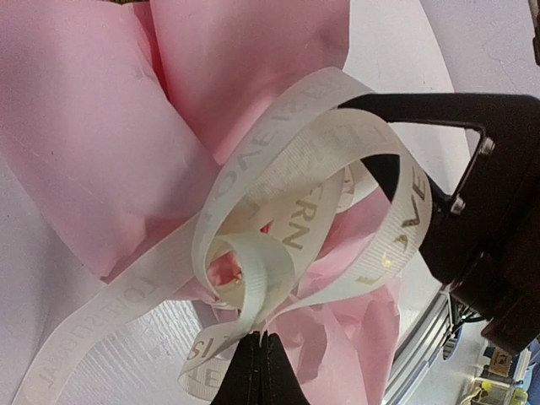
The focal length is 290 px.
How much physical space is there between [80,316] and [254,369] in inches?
3.93

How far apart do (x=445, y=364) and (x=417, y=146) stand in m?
0.38

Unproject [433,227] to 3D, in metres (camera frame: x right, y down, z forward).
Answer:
(0.055, 0.010, 0.081)

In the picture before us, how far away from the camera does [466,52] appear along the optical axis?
1.365 feet

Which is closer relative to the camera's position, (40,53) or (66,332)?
(40,53)

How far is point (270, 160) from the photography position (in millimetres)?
73

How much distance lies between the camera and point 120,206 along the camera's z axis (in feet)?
0.29

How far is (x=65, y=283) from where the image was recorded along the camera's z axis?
0.407ft

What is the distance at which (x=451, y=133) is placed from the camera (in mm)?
411

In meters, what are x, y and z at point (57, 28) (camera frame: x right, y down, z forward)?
(-0.065, -0.053, 0.064)

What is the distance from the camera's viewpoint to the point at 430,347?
331 millimetres

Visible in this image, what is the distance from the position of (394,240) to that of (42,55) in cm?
12.2

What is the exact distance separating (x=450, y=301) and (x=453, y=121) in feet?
1.38

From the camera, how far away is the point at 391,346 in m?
0.17

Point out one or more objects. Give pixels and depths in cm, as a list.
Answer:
- paper (83, 153): 7.9 cm
- cream lettered ribbon (278, 153): 7.3 cm

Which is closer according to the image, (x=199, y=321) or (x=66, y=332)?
(x=66, y=332)

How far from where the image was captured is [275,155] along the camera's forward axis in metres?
0.07
